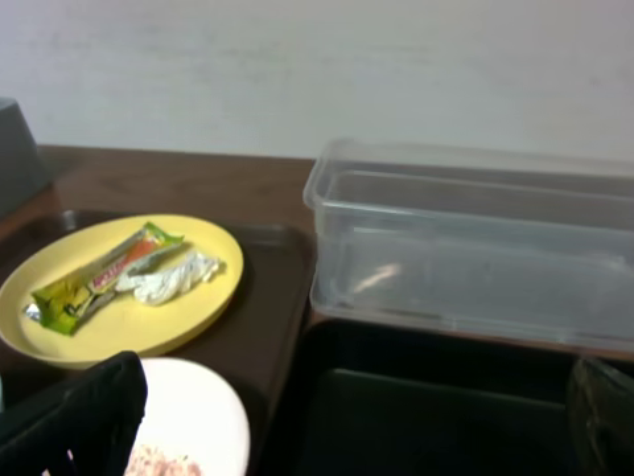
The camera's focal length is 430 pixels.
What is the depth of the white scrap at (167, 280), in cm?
34.4
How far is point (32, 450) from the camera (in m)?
0.062
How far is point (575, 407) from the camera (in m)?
0.091
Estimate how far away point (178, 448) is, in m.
0.242
